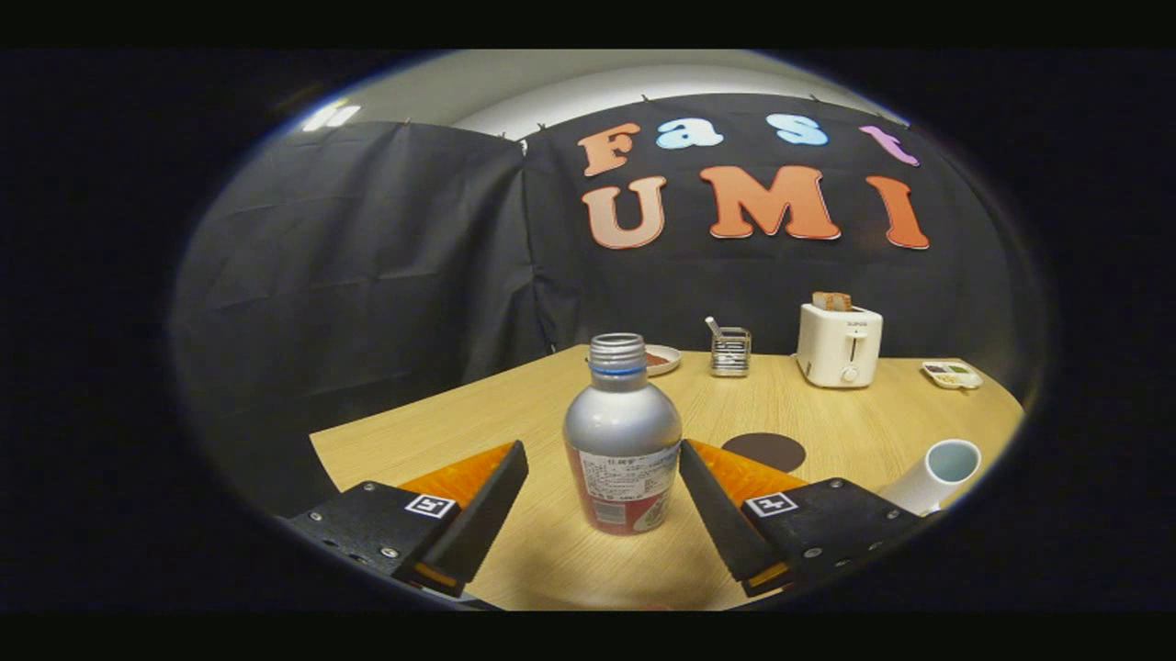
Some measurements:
Q: Which direction, as seen by the camera, would carry the toaster away from the bottle at pixel (622, 440) rather than toward it: left or right?
A: Right.
Q: Would a gripper starting at the left edge of the image have less or more risk of hitting the toaster than one at the right edge?
A: Less.
Q: A robot ignoring depth compares the image sizes of the toaster and the bottle at pixel (622, 440). Would it overestimate or underestimate the true size of the bottle at pixel (622, 440) relative to the toaster?
A: Overestimate.
